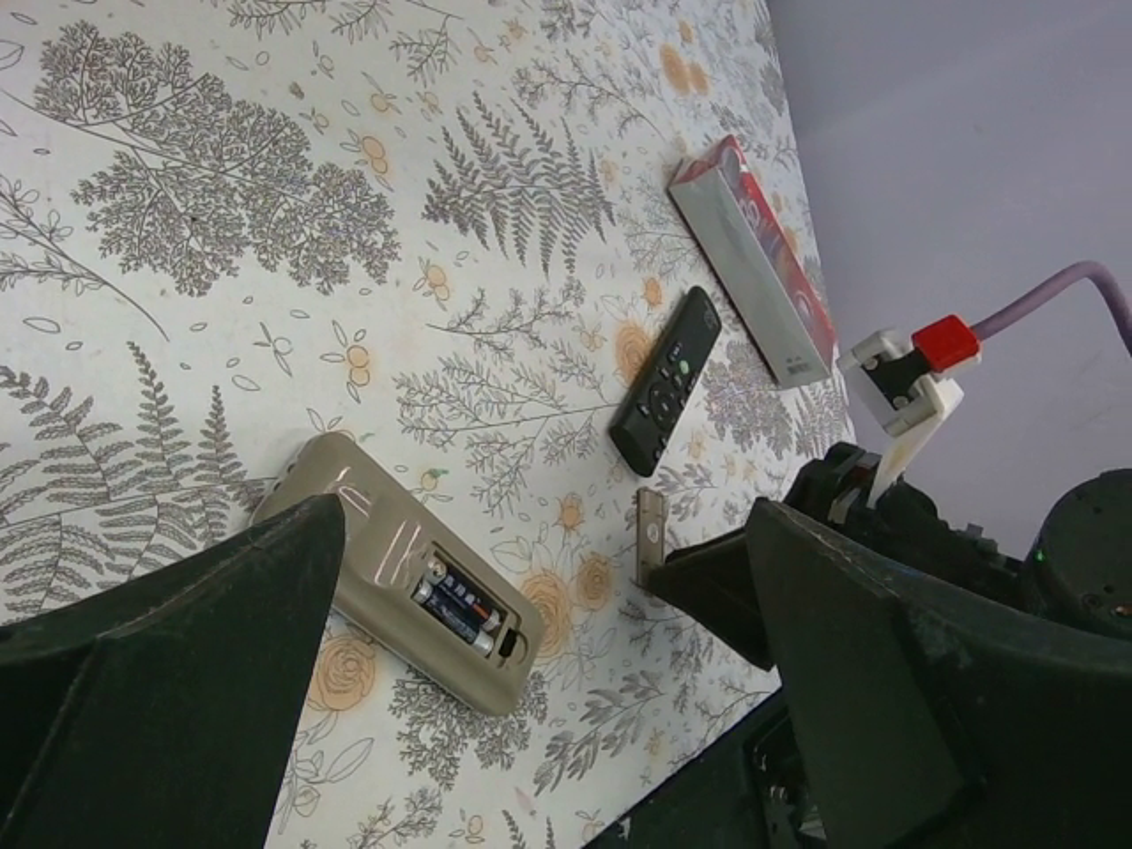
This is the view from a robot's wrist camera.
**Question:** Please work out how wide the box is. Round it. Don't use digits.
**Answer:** Six centimetres.

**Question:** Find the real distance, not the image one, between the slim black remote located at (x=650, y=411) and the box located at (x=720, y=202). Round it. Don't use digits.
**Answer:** Eighteen centimetres.

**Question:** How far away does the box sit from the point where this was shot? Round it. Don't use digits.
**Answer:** Forty-seven centimetres.

